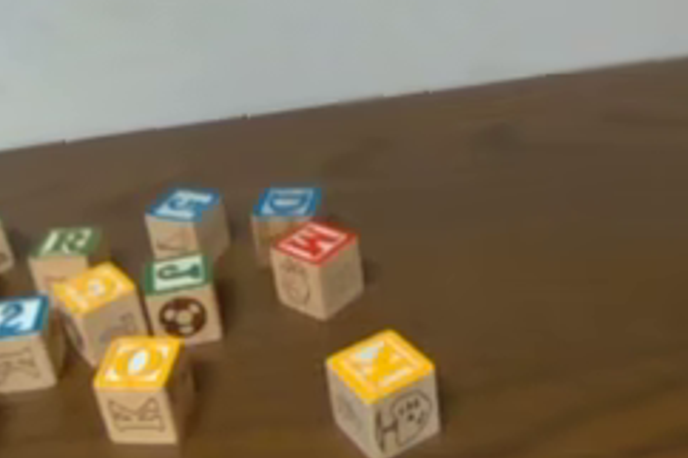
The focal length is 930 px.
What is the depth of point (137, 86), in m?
0.627
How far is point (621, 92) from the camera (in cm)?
57.6
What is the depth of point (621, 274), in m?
0.413
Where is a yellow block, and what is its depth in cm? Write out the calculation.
Pixel: (382, 362)
Opposite edges: (346, 382), (412, 349)
Span in pixels = √((412 - 346)² + (382 - 349)²) = 74 px
Physical span ≈ 2.8 cm
Depth = focal length · physical span / span in pixels = 930 · 2.8 / 74 = 35.2 cm
